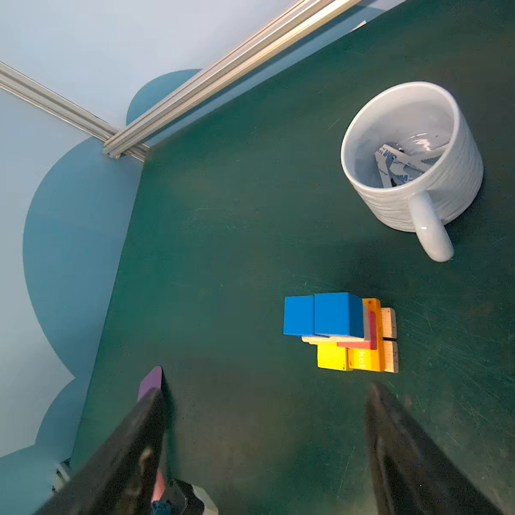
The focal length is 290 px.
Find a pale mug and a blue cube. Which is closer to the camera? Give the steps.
Pale mug: pixel (415, 116), depth ≈ 26.0 cm
Blue cube: pixel (337, 308), depth ≈ 22.0 cm
Compare the depths: 22.0 < 26.0
Closer to the camera: blue cube
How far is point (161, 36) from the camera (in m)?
0.487
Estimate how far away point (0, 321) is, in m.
0.572
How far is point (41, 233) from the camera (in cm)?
63.1
